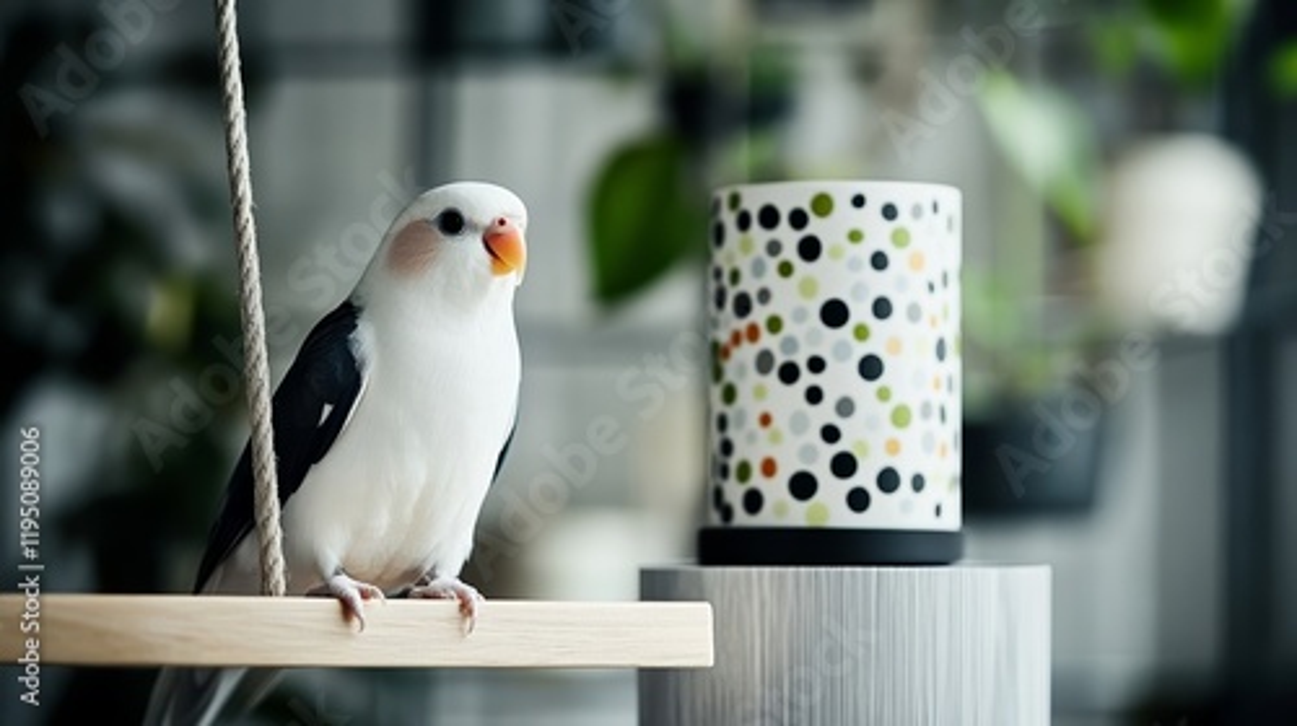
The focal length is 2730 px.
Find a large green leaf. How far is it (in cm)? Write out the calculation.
Position in the image: (1046, 146)
Edge pixels: (997, 71), (1093, 237)
Size in the image = √((1093 - 997)² + (237 - 71)²) = 192 px
Physical size ≈ 11.9 cm
Depth = focal length · physical size / size in the image = 2730 · 11.9 / 192 = 169.2 cm
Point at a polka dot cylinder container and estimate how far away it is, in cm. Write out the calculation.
Position in the image: (833, 374)
Edge pixels: (831, 563), (839, 182)
Size in the image = √((839 - 831)² + (563 - 182)²) = 381 px
Physical size ≈ 14.6 cm
Depth = focal length · physical size / size in the image = 2730 · 14.6 / 381 = 104.6 cm
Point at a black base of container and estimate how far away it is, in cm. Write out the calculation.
Position in the image: (826, 545)
Edge pixels: (699, 545), (961, 548)
Size in the image = √((961 - 699)² + (548 - 545)²) = 262 px
Physical size ≈ 10.0 cm
Depth = focal length · physical size / size in the image = 2730 · 10.0 / 262 = 104.2 cm
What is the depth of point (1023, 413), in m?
1.980
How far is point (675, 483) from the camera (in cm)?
207.3
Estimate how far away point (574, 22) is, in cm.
200.1
